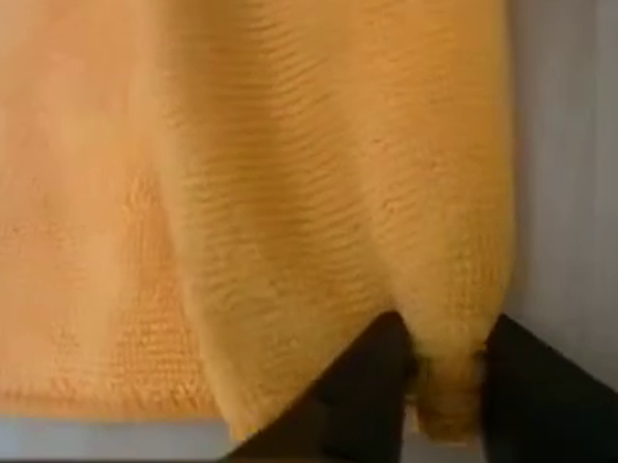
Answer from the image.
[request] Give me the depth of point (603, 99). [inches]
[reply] 3.7 in.
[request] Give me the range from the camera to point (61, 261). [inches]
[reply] 5.4 in.
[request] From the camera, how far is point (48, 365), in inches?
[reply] 5.3 in.
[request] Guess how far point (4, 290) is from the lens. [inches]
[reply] 5.6 in.
